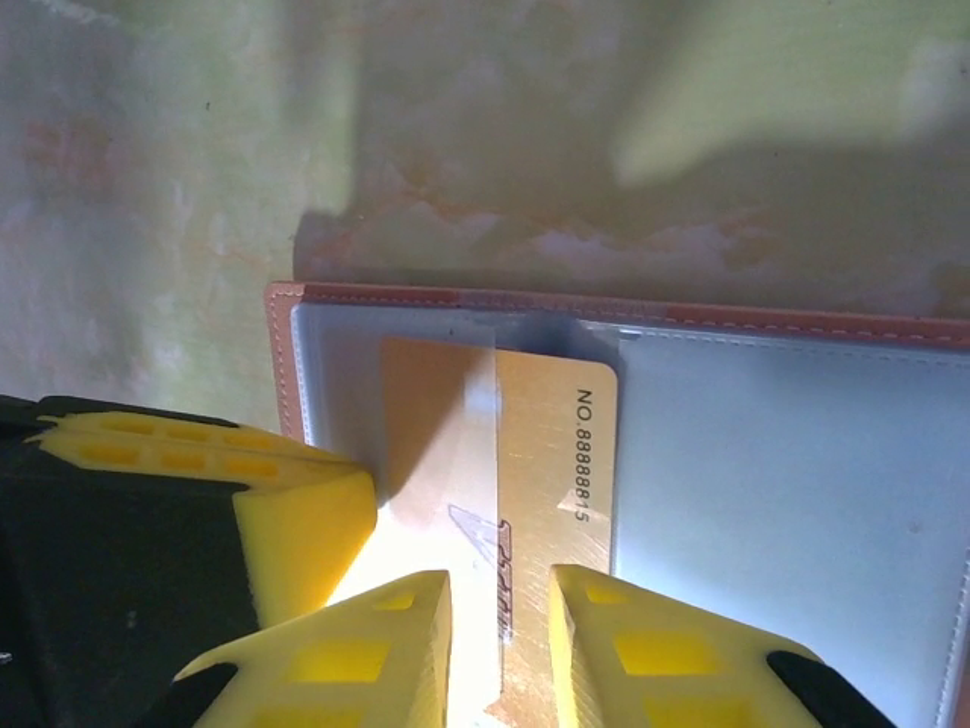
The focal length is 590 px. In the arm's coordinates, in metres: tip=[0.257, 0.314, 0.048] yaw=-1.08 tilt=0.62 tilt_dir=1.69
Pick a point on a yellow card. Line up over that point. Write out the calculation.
Yellow card: at (553, 439)
Going straight down, the gripper lands at: (569, 531)
Gap right in the image: about -0.003 m
Gap up in the image: about 0.018 m
Image right, in the arm's axes = (cos(yaw), sin(yaw)) = (cos(-1.08), sin(-1.08)) = (0.471, -0.882)
Image up, in the arm's axes = (-sin(yaw), cos(yaw)) = (0.882, 0.471)
Move = gap right * image right + gap up * image up = -0.003 * (0.471, -0.882) + 0.018 * (0.882, 0.471) = (0.014, 0.011) m
New position = tip + move = (0.257, 0.314) + (0.014, 0.011) = (0.271, 0.325) m
Length of the move = sqrt(0.014^2 + 0.011^2) = 0.018 m
Lined up before the move (within 0.02 m)? 0.018 < 0.02, so yes
